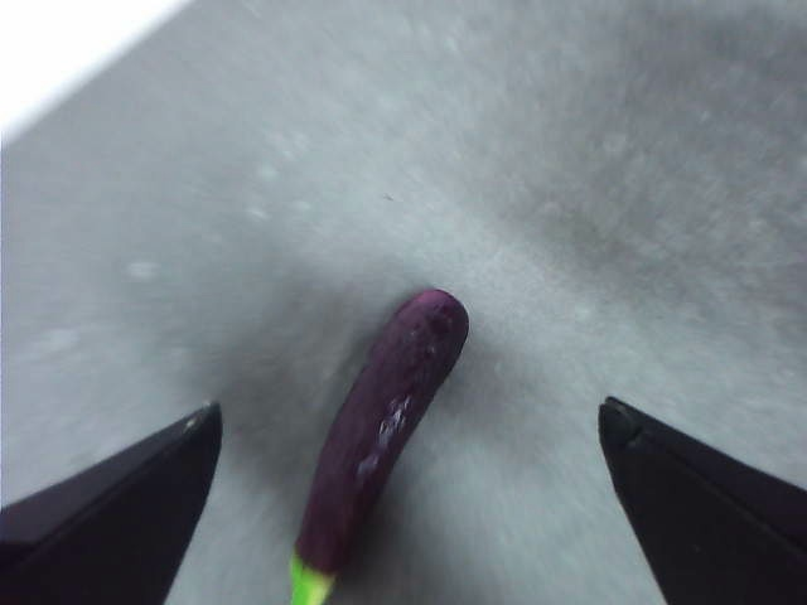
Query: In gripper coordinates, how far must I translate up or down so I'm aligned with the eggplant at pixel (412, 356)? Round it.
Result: 0.06 m down
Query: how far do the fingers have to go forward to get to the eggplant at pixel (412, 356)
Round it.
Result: roughly 0.15 m
